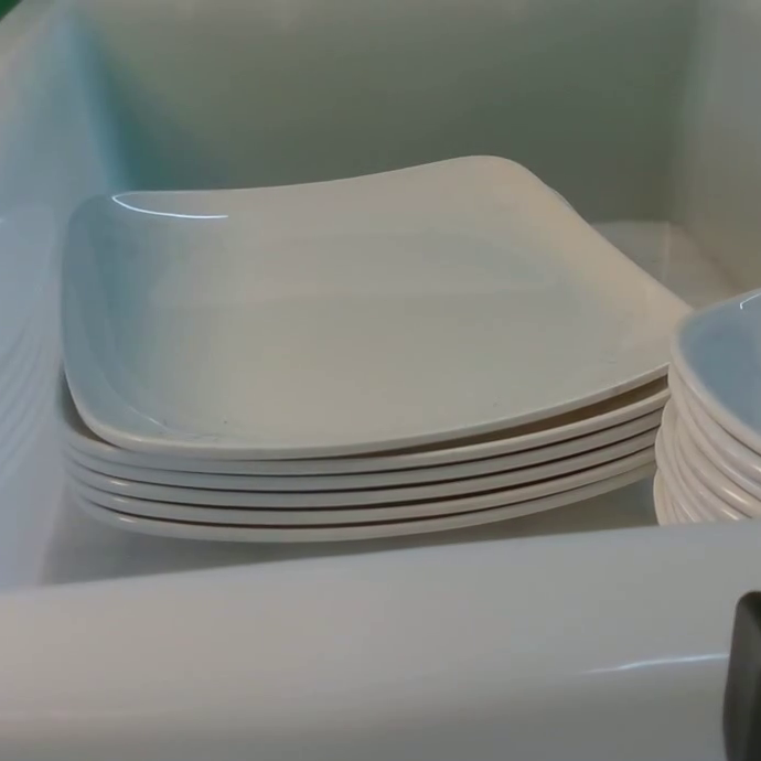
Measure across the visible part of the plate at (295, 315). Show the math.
Actual span ≈ 23.3 cm
Edge pixels: (63, 342), (655, 280)
Apparent span = √((655 − 63)² + (342 − 280)²) = 595 px
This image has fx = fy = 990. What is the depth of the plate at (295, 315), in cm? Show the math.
Depth = focal length × actual span ÷ apparent span = 990 × 23.3 ÷ 595 = 38.8 cm
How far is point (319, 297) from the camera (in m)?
0.429
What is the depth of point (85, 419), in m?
0.313
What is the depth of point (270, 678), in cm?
12.7
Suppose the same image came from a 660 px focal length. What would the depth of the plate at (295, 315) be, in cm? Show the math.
Depth = focal length × actual span ÷ apparent span = 660 × 23.3 ÷ 595 = 25.8 cm
